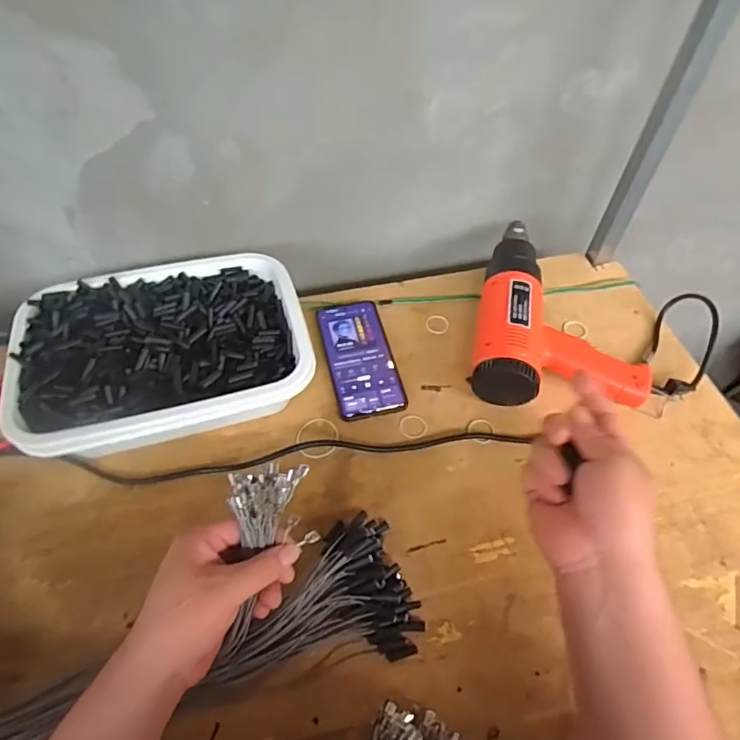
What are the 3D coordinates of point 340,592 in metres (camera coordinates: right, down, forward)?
(-0.026, 0.193, 0.453)

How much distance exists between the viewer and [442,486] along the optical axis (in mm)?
531

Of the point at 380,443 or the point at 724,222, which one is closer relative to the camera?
the point at 380,443

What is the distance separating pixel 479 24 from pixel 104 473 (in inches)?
23.92

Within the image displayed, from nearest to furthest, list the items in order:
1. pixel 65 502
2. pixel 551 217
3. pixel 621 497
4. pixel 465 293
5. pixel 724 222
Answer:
1. pixel 621 497
2. pixel 65 502
3. pixel 465 293
4. pixel 551 217
5. pixel 724 222

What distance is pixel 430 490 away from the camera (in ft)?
1.732

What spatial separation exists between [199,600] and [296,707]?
0.142 metres

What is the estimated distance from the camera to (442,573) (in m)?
0.482

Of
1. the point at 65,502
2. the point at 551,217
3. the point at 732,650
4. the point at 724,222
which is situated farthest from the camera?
the point at 724,222

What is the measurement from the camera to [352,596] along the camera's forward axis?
45.3 centimetres

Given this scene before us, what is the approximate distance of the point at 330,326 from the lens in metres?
0.632

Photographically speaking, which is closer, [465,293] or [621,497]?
[621,497]

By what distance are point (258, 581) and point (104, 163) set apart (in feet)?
1.474

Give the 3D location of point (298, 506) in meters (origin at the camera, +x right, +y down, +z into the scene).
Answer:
(-0.070, 0.133, 0.506)

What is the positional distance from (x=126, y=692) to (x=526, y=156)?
682 mm

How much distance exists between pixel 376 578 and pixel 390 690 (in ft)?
0.279

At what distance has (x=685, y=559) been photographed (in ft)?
1.606

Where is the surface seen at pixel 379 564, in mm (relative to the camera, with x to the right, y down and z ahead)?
(8, 171, 459)

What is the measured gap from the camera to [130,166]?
0.549 meters

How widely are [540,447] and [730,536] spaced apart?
23.4cm

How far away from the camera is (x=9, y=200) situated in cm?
60.6

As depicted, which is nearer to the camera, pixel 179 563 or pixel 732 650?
pixel 179 563

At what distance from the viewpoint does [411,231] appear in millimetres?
696
